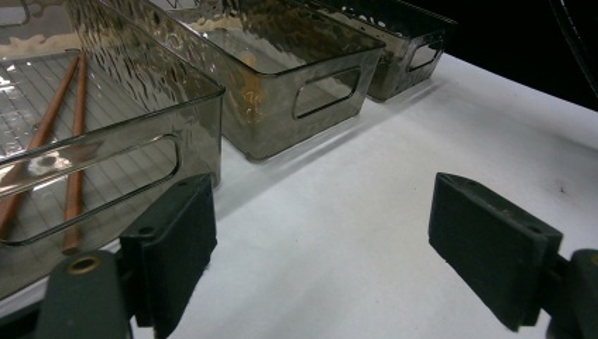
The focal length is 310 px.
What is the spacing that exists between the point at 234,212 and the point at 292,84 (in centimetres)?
9.8

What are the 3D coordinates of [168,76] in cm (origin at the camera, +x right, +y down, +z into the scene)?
(-9.3, -6.6, 21.6)

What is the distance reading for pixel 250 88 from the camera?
206mm

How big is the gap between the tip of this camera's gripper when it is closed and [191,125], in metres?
0.092

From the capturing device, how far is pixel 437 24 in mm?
411

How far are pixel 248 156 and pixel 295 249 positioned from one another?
0.290 feet

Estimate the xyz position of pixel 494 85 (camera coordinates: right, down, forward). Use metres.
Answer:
(0.308, -0.133, 0.479)

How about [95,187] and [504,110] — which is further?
[504,110]

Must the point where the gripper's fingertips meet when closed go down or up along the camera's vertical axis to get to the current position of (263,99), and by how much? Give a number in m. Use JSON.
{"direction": "up", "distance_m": 0.055}

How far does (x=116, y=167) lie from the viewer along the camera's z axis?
21.5 centimetres

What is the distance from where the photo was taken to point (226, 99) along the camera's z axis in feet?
0.765

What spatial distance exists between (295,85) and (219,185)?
91 millimetres

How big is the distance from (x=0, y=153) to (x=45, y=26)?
16.8 cm

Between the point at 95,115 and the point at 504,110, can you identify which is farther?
the point at 504,110

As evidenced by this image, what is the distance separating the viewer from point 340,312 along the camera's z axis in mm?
169

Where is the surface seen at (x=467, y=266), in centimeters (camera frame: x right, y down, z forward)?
(4.7, 2.7, 8.5)

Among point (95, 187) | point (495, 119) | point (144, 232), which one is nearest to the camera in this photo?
point (144, 232)

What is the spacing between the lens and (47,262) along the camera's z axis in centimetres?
14.8

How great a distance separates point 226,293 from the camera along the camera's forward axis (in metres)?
0.166

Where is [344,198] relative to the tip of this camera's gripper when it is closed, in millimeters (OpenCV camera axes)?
(26, 14, 122)

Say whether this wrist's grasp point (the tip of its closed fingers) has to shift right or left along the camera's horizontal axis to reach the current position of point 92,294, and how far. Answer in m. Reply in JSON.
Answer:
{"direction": "left", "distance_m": 0.045}

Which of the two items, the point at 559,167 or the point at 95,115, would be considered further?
the point at 559,167

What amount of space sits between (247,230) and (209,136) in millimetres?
65

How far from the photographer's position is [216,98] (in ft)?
0.555

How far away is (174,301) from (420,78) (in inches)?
16.72

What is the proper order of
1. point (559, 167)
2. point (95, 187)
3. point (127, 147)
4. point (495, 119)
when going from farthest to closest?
point (495, 119), point (559, 167), point (95, 187), point (127, 147)

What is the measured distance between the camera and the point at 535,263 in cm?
6.6
